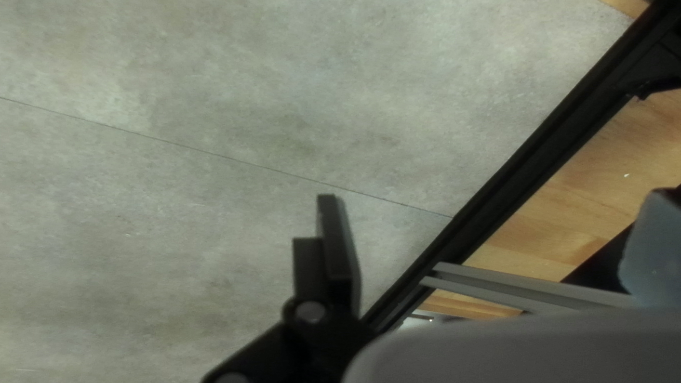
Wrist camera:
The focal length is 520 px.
- Does the surface at (303,178) or the surface at (228,300) sit farther from the camera? Return JSON.
- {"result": "surface at (228,300)"}
- Give me the depth of the surface at (388,130). Answer in centimeters. Return JSON.
- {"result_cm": 32.1}
- which one closer to camera, the surface at (83,80) or the surface at (279,123)? Return JSON.
- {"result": "surface at (83,80)"}
- What's the camera depth reading for the surface at (544,68) (centimeters)? Return JSON.
- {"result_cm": 31.0}
- Does the surface at (105,224) fall at a range of less than 75 cm from the camera? Return JSON.
- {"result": true}
